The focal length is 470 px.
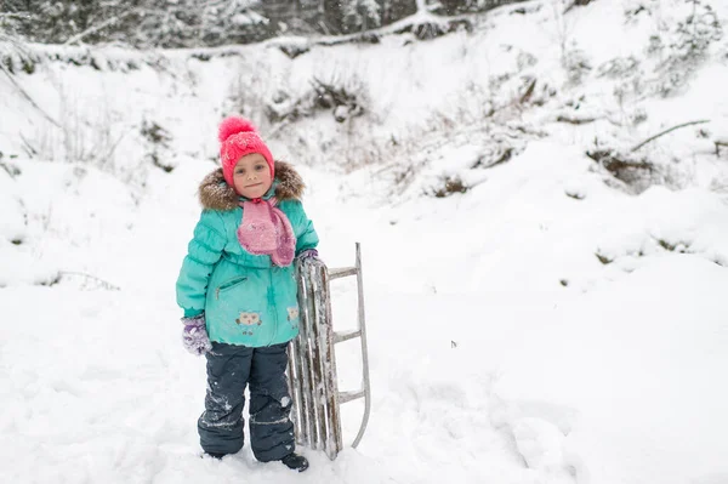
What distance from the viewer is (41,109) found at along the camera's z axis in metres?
8.38

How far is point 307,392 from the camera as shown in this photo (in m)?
2.48

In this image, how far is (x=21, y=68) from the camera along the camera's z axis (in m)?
8.81

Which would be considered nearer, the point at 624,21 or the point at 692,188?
the point at 692,188

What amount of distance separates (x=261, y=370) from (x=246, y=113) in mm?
10953

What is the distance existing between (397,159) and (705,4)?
5.11 metres

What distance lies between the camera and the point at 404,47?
1349 centimetres

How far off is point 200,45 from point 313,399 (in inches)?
528

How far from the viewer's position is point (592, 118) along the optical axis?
6023 mm

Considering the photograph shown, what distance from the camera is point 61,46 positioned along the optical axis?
10.4 metres

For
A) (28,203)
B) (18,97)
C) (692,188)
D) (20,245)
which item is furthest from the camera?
(18,97)

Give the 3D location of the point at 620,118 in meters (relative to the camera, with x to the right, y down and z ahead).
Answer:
(3.23, -1.56, 5.89)

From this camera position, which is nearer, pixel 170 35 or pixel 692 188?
pixel 692 188

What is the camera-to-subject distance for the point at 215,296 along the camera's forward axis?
2205mm

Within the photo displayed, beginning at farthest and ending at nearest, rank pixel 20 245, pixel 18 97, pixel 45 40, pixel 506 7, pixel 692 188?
pixel 506 7 → pixel 45 40 → pixel 18 97 → pixel 20 245 → pixel 692 188

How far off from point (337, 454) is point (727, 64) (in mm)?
6507

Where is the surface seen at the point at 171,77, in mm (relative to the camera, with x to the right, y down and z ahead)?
(-5033, -4318, 12273)

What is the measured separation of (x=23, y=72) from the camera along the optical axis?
881 cm

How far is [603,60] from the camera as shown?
8.02 meters

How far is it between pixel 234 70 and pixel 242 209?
12161 mm

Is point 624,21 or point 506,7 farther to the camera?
point 506,7

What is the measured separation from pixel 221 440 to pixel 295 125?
1066cm

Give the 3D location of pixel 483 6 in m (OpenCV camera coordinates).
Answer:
(3.34, -6.58, 13.10)
